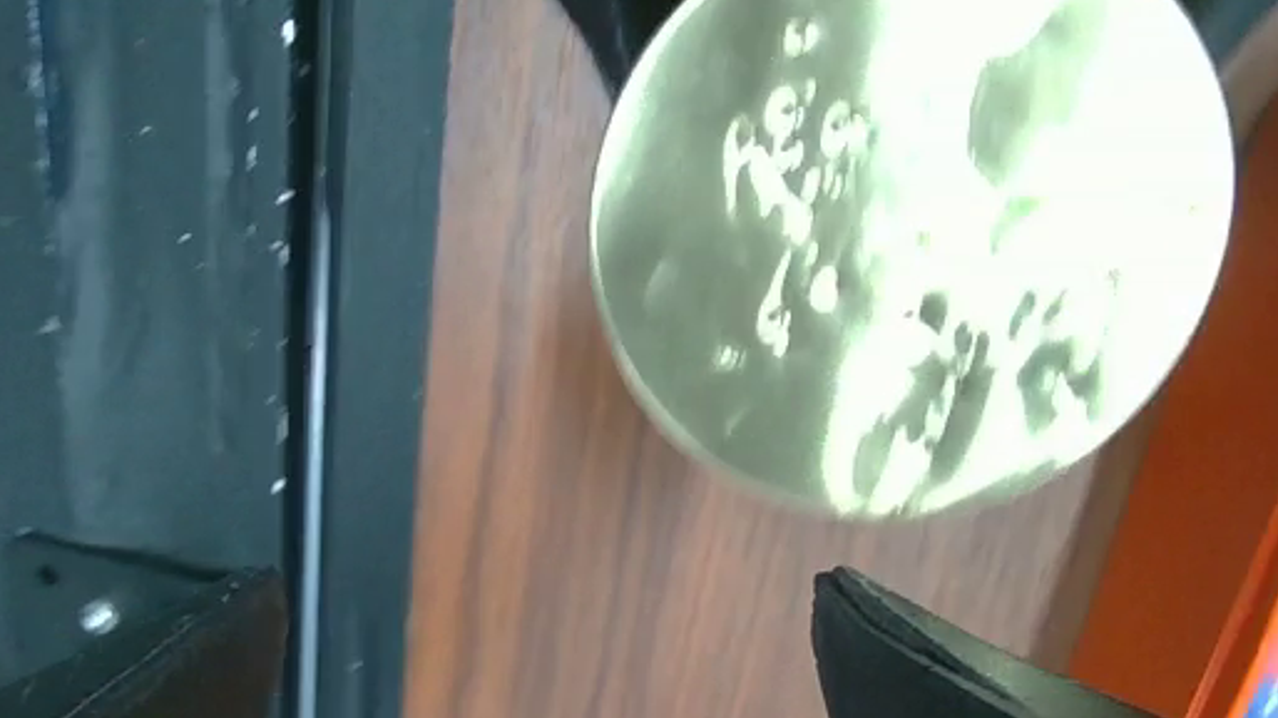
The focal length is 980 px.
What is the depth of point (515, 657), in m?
0.252
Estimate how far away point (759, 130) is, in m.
0.129
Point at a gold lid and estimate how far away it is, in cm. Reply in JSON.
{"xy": [916, 187], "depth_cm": 12.7}
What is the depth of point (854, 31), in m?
0.122
